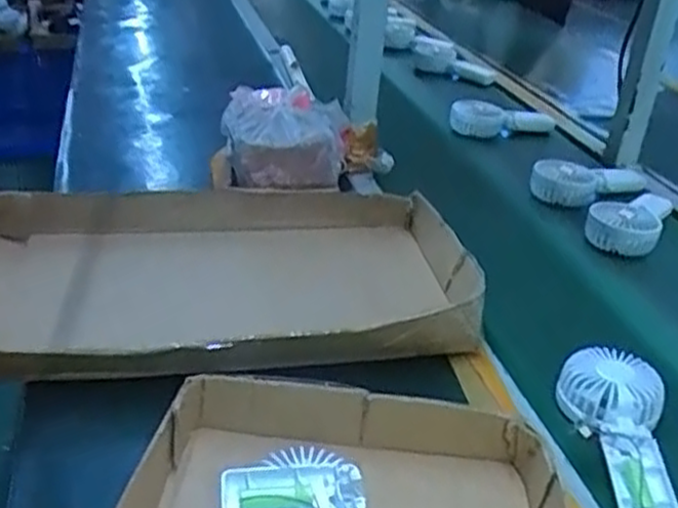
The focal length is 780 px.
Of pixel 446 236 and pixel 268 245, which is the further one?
pixel 268 245

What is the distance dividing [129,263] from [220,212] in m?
0.141

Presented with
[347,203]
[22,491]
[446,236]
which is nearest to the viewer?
[22,491]

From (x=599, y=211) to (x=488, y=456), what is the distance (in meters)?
0.495

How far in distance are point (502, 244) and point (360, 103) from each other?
45.3 centimetres

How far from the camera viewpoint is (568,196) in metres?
1.135

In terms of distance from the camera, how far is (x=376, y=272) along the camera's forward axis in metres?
1.100

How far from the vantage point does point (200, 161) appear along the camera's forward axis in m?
1.162

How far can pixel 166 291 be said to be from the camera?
41.61 inches

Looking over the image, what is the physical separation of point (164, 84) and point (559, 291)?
0.867 metres

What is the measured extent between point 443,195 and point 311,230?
434 millimetres

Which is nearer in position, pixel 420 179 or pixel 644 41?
pixel 644 41

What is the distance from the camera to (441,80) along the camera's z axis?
1.792m

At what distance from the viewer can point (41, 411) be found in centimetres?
66.4

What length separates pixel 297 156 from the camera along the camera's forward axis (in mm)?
986

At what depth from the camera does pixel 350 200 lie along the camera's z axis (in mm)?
1013

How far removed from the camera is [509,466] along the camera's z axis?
64.0 centimetres

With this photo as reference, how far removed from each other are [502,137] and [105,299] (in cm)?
75.7

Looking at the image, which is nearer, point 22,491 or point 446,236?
point 22,491

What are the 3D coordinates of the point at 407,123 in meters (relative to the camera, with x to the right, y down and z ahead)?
(0.115, -0.219, 1.318)

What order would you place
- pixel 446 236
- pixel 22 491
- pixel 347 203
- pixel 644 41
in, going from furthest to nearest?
pixel 644 41 → pixel 347 203 → pixel 446 236 → pixel 22 491

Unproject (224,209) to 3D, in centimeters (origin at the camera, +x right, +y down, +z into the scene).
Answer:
(-14.0, -5.5, 95.2)

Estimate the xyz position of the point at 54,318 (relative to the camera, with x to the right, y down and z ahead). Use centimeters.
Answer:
(-37.7, 8.5, 102.6)
